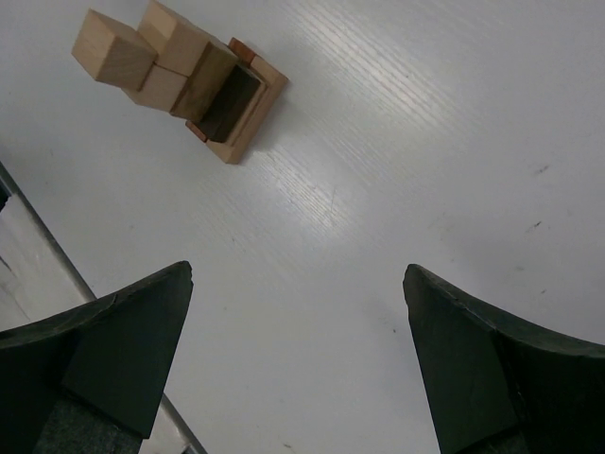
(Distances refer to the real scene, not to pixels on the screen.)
Measured point to point, point (223, 168) and point (303, 410) are 0.23 m apart.
For point (18, 171) versus point (392, 304), closer to the camera is point (392, 304).
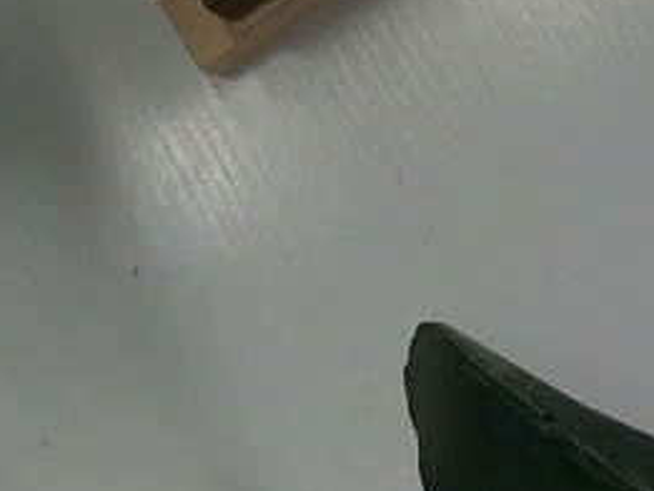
Measured point to point, point (367, 319) and point (38, 397) are 0.12 m apart.
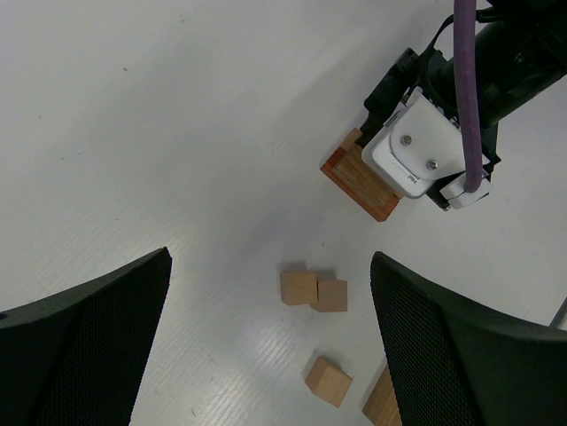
Measured point to point, point (319, 319) and point (379, 359) are 0.08 m apart.
